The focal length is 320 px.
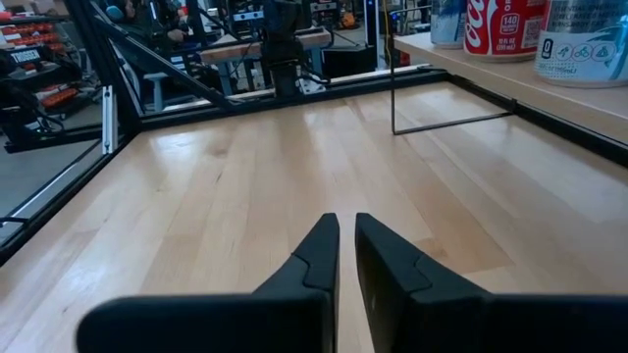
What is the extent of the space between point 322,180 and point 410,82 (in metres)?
0.432

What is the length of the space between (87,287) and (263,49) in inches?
20.76

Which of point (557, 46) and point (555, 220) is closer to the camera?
point (557, 46)

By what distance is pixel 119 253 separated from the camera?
345mm

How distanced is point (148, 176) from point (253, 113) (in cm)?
28.1

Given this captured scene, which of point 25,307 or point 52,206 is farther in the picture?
point 52,206

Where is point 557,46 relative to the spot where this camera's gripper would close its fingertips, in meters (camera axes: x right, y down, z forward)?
(0.134, -0.094, 0.076)

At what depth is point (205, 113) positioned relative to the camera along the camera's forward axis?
2.359 feet

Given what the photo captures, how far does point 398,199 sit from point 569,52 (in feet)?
0.690

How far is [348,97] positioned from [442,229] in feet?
1.530

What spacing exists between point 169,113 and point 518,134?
0.699 meters

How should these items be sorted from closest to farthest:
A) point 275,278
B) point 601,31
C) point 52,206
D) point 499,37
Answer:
point 275,278, point 601,31, point 499,37, point 52,206

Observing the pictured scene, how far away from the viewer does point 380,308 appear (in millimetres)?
78

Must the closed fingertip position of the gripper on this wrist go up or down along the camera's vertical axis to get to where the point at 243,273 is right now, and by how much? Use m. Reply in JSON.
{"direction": "down", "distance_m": 0.073}

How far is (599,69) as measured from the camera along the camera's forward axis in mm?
174

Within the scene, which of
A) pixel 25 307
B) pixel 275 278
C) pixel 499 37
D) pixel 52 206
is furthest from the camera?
pixel 52 206

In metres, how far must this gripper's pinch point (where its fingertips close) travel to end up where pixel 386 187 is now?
0.285

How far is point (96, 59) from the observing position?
63.5cm

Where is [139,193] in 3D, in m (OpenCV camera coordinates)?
(-0.253, 0.027, 0.461)

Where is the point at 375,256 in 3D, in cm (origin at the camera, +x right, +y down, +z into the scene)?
(1.6, 2.1, 8.0)

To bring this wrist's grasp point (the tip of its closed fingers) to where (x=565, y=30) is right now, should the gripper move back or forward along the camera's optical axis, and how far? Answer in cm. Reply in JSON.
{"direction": "forward", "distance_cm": 7.0}

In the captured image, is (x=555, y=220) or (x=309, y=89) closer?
(x=555, y=220)

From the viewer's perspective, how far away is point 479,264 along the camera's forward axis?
0.870ft

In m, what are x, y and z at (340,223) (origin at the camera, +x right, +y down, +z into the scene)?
(0.030, 0.051, 0.338)

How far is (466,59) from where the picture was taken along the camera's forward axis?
0.929 ft

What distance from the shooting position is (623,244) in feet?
0.856

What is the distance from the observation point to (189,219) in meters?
0.384
